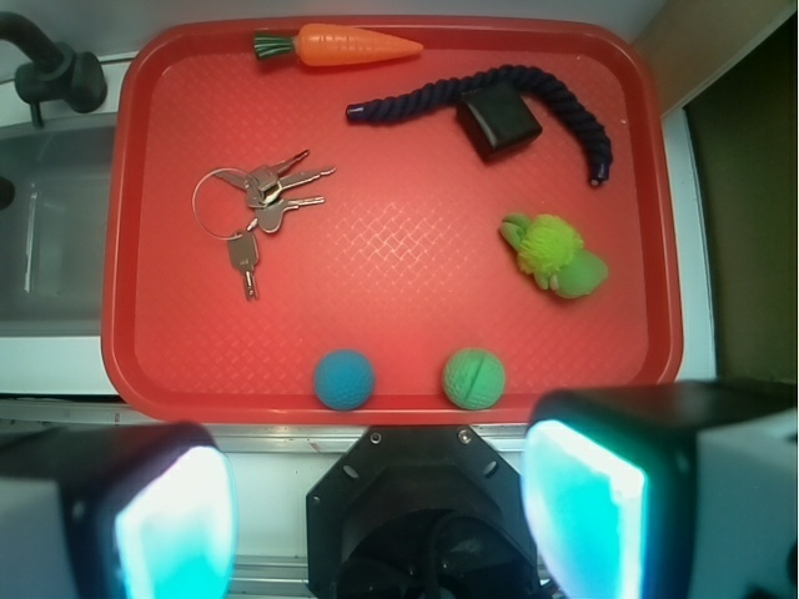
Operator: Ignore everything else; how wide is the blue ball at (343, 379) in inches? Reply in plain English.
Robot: That'd be about 1.5 inches.
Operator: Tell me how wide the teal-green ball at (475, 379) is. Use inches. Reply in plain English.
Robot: roughly 1.5 inches
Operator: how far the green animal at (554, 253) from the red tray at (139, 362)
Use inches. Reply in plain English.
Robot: Close to 11.8 inches.
